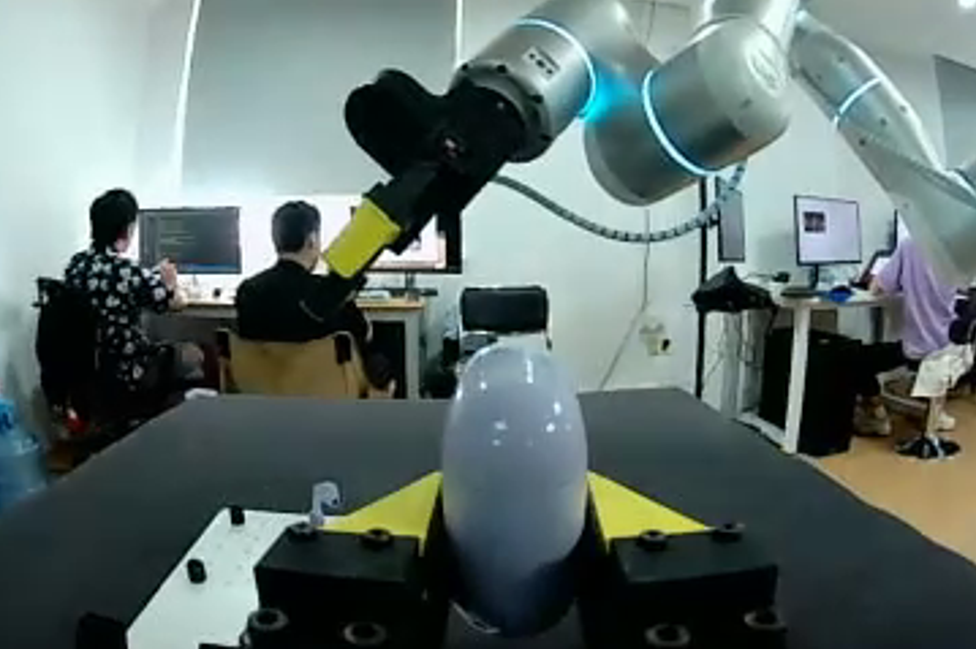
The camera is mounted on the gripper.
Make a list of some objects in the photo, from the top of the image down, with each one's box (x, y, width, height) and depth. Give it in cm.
- computer monitor: [715, 179, 33, 84], 238.7 cm
- computer monitor: [794, 196, 71, 70], 257.4 cm
- computer monitor: [139, 206, 103, 68], 237.0 cm
- white desk: [720, 291, 183, 162], 223.3 cm
- white desk: [144, 296, 283, 100], 202.3 cm
- office chair: [217, 331, 177, 68], 163.1 cm

